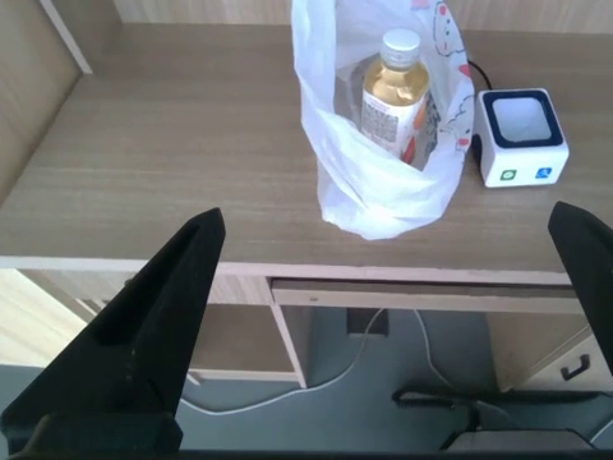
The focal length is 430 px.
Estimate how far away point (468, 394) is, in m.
1.072
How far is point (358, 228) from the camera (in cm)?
45.7
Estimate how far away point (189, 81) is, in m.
0.647
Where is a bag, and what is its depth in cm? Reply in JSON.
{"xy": [372, 166], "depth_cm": 38.6}
